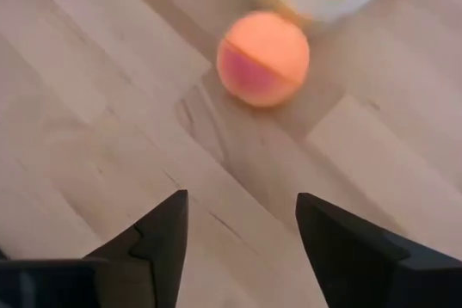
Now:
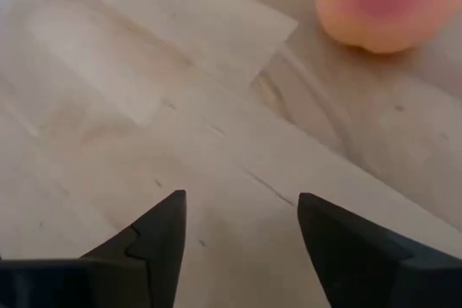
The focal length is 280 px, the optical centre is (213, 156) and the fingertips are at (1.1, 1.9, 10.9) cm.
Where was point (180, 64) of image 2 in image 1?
[121, 80]
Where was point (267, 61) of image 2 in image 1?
[187, 89]
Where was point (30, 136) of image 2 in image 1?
out of view
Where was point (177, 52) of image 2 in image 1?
[120, 69]
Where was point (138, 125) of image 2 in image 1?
[87, 125]
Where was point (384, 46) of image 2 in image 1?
[256, 102]
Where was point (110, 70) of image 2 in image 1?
[65, 74]
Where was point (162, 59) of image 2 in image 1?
[108, 73]
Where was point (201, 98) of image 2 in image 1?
[136, 111]
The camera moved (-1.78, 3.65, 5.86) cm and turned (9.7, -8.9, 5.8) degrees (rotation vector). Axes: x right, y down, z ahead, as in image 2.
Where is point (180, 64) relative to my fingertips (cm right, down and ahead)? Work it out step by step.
Same point in image 1: (121, 80)
Lens distortion: small
Corrected for the turn = (121, 80) rotated by (-9.7, 8.9, -5.8) degrees = (165, 138)
Parallax in y = 138 - 64 = 74 px
Pixels from centre = 138 - 156 = -18 px
Depth = (focal length * move down - pixels from centre * move ahead) / parallax = (280 * 3.65 - (-18) * 5.86) / 74 = (1022 - (-105.48)) / 74 = 1127.48 / 74 = 15.2 cm
Right of the camera = (x - centre x) * depth / focal length = (180 - 213) * 15.2 / 280 = -1.8 cm
Down from the camera = (y - centre y) * depth / focal length = (64 - 156) * 15.2 / 280 = -5.0 cm
Offset = (right, down, depth) - fingertips = (-1.8, -5.0, 15.2) - (1.1, 1.9, 10.9) = (-2.9, -6.9, 4.3) cm
Between the fingers? no
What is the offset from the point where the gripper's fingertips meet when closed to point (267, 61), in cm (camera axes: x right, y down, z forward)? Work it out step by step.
Same point in image 1: (187, 89)
Lens distortion: small
Corrected for the turn = (187, 89) rotated by (-9.7, 8.9, -5.8) degrees = (227, 138)
Parallax in y = 138 - 61 = 77 px
Pixels from centre = 138 - 156 = -18 px
Depth = (focal length * move down - pixels from centre * move ahead) / parallax = (280 * 3.65 - (-18) * 5.86) / 77 = (1022 - (-105.48)) / 77 = 1127.48 / 77 = 14.6 cm
Right of the camera = (x - centre x) * depth / focal length = (267 - 213) * 14.6 / 280 = 2.8 cm
Down from the camera = (y - centre y) * depth / focal length = (61 - 156) * 14.6 / 280 = -5.0 cm
Offset = (right, down, depth) - fingertips = (2.8, -5.0, 14.6) - (1.1, 1.9, 10.9) = (1.7, -6.9, 3.7) cm
Between the fingers? no
